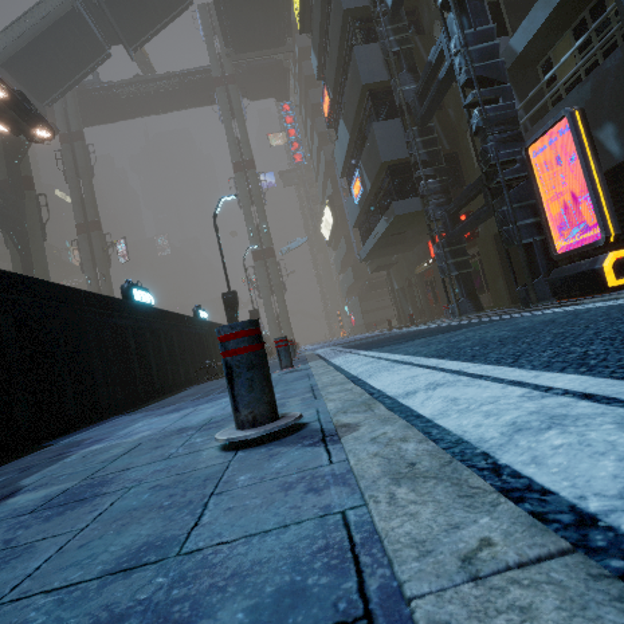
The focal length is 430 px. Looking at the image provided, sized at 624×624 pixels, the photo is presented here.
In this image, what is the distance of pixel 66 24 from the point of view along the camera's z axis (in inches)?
1047

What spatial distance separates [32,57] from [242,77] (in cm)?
2274

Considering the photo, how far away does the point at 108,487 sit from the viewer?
197 centimetres

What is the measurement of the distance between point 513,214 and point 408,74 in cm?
788

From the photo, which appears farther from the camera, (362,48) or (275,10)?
(275,10)

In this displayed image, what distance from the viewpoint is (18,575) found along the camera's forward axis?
120 centimetres

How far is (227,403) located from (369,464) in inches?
133

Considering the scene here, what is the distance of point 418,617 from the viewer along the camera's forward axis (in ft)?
1.98

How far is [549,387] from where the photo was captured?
5.93ft

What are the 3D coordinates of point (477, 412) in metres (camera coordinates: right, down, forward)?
(0.67, 0.41, 1.73)

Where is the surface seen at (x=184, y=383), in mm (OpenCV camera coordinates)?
(-3054, 1707, 10612)

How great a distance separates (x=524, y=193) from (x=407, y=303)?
738 inches

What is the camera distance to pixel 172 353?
1016 centimetres

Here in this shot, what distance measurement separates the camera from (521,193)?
9319 mm

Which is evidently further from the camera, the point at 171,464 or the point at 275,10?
the point at 275,10

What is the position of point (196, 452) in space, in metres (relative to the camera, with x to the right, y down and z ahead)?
(-0.59, 0.72, 2.27)

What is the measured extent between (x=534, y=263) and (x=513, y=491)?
9.74 meters

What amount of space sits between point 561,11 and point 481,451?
12199 millimetres

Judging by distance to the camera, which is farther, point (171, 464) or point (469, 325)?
point (469, 325)

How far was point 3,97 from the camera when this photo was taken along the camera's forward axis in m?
15.3

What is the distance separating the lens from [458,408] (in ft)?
6.21

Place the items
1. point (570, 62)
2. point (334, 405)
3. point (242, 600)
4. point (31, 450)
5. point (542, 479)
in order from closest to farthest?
point (242, 600) < point (542, 479) < point (334, 405) < point (31, 450) < point (570, 62)

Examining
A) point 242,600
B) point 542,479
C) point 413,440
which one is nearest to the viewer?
point 242,600
